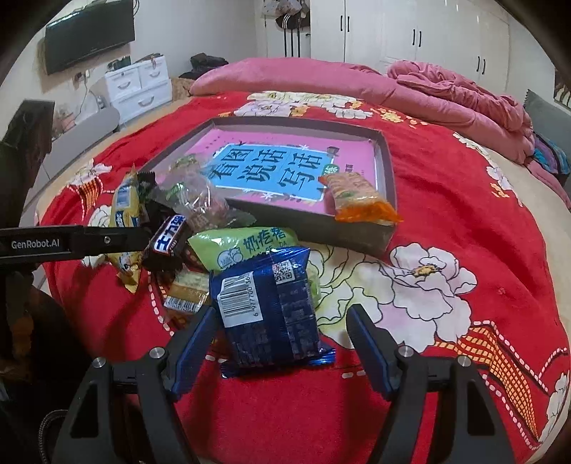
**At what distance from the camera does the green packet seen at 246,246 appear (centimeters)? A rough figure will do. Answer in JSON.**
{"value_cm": 15}

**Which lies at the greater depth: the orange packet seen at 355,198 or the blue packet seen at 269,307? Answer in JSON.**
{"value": "orange packet"}

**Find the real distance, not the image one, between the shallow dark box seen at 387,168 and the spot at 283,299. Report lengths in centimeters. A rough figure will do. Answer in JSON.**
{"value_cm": 20}

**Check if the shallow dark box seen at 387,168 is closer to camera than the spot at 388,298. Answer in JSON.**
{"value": false}

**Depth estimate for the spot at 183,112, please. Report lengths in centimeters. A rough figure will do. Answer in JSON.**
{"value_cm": 48}

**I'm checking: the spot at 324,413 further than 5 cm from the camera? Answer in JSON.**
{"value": true}

